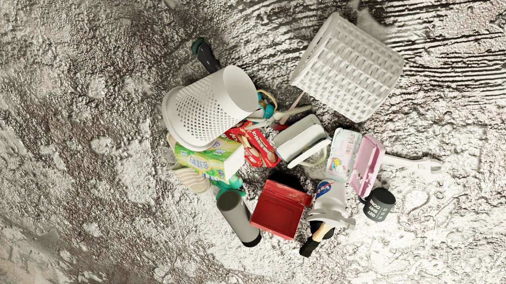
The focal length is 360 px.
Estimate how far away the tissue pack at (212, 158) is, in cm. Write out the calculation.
Edge pixels: (166, 139), (244, 159)
Real size parallel to the image plane ≈ 24.7 cm
Size in pixels = √((244 − 166)² + (159 − 139)²) = 81 px
Distance = focal length × real size ÷ size in pixels = 360 × 24.7 ÷ 81 = 109.8 cm
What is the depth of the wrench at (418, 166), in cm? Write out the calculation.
Edge pixels: (382, 158), (441, 171)
Real size parallel to the image plane ≈ 17.3 cm
Size in pixels = √((441 − 382)² + (171 − 158)²) = 60 px
Distance = focal length × real size ÷ size in pixels = 360 × 17.3 ÷ 60 = 103.8 cm
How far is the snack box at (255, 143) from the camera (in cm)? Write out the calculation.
Edge pixels: (236, 124), (272, 167)
Real size parallel to the image plane ≈ 16.6 cm
Size in pixels = √((272 − 236)² + (167 − 124)²) = 56 px
Distance = focal length × real size ÷ size in pixels = 360 × 16.6 ÷ 56 = 106.7 cm
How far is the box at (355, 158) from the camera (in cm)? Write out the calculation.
Edge pixels: (374, 137), (354, 190)
Real size parallel to the image plane ≈ 16.6 cm
Size in pixels = √((374 − 354)² + (190 − 137)²) = 57 px
Distance = focal length × real size ÷ size in pixels = 360 × 16.6 ÷ 57 = 104.8 cm
